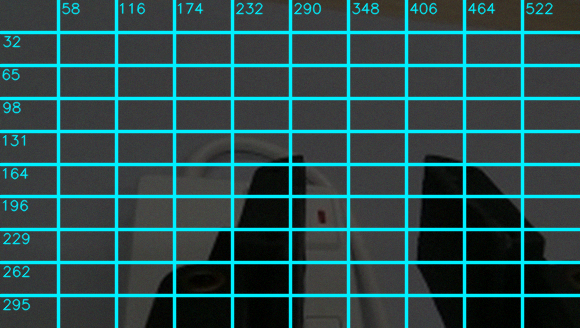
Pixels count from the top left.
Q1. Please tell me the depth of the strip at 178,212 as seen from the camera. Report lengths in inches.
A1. 8.2 in

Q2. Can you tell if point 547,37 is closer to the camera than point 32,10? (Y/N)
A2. N

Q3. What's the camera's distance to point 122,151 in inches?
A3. 10.0 in

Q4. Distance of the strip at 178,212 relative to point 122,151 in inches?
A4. 2.4 in

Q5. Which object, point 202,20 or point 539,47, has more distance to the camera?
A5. Point 539,47

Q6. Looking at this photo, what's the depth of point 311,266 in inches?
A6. 8.1 in

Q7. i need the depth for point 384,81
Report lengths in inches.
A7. 13.0 in

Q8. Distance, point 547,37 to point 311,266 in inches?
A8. 12.4 in

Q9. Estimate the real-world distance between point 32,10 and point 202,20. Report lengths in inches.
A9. 3.6 in

